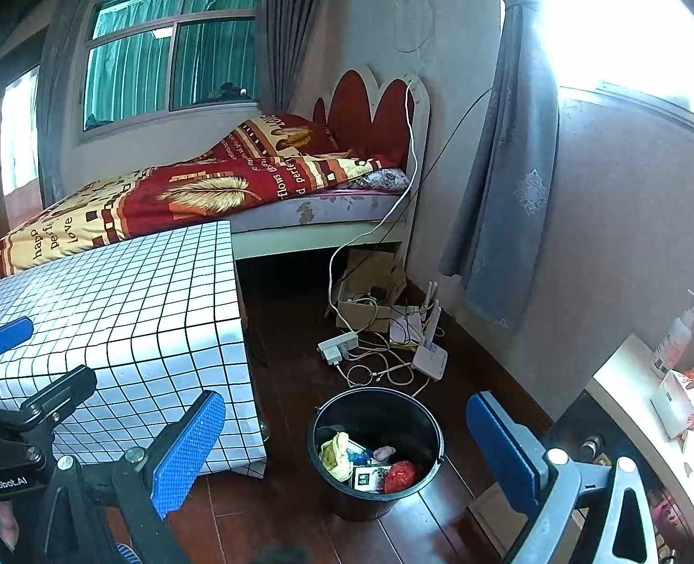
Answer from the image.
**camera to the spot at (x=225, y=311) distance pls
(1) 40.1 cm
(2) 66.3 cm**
1

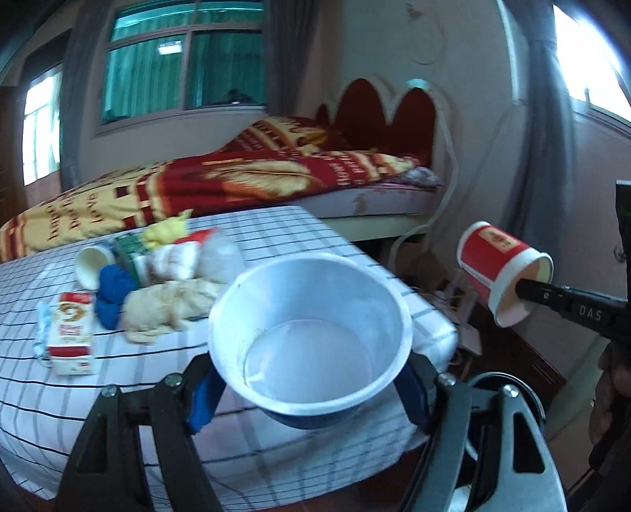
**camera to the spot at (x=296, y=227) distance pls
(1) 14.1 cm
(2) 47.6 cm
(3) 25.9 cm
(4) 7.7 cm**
2

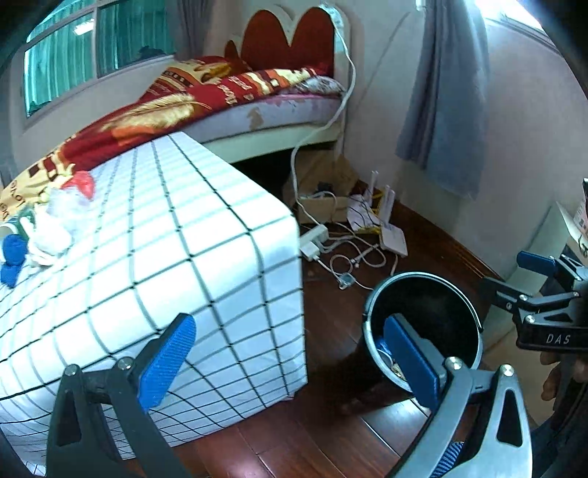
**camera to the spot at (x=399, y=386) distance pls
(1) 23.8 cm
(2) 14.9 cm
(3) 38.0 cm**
1

